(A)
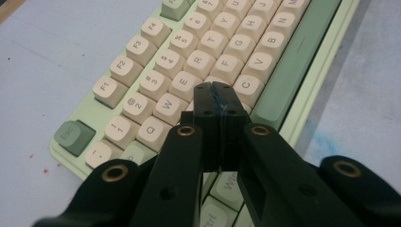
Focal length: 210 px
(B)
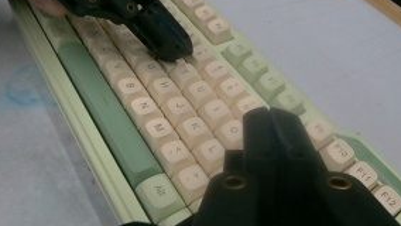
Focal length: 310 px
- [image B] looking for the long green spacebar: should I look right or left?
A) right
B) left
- B
